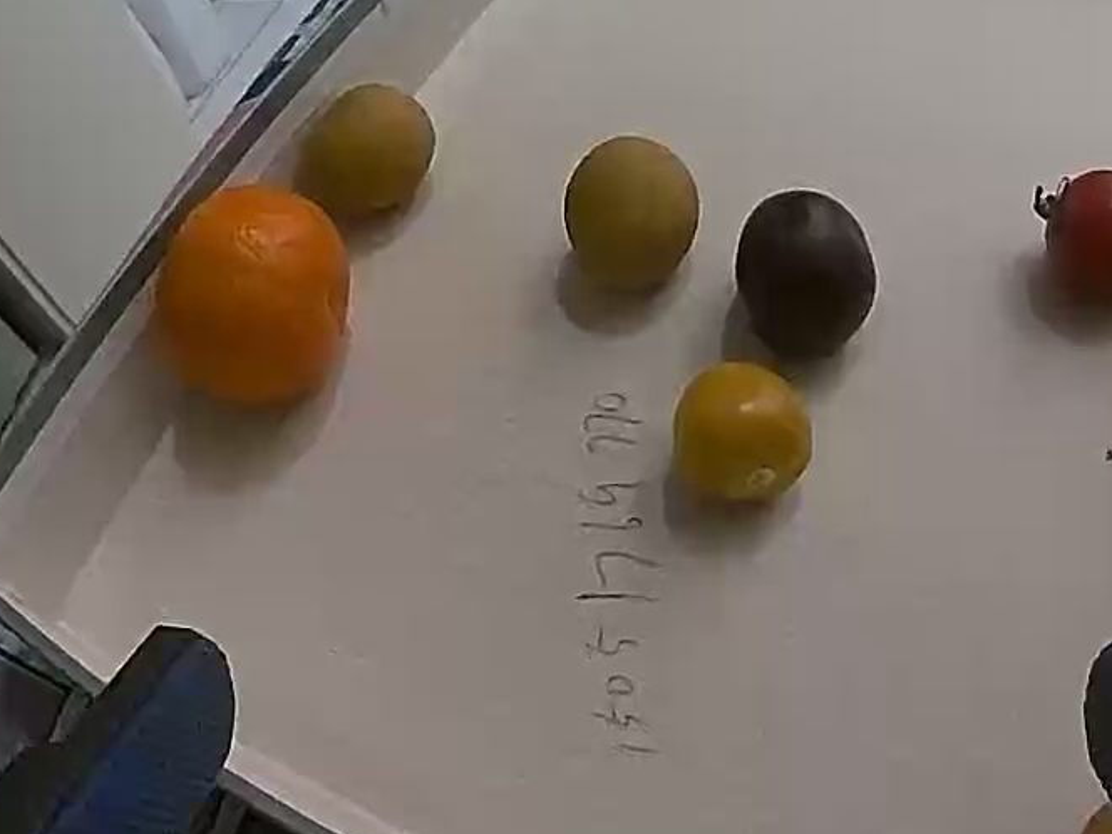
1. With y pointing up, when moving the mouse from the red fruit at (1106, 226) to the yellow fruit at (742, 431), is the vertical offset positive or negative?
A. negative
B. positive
A
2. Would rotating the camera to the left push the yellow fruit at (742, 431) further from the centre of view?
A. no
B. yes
B
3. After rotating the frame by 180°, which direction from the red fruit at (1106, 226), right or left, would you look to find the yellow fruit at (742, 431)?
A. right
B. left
A
